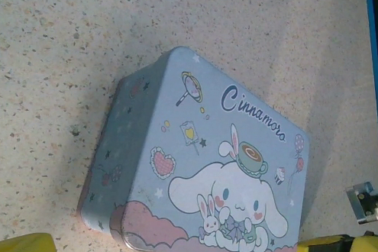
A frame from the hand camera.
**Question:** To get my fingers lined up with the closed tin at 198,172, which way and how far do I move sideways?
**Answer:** Left: 0.3 cm

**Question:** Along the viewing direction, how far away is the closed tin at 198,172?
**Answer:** 19.2 cm

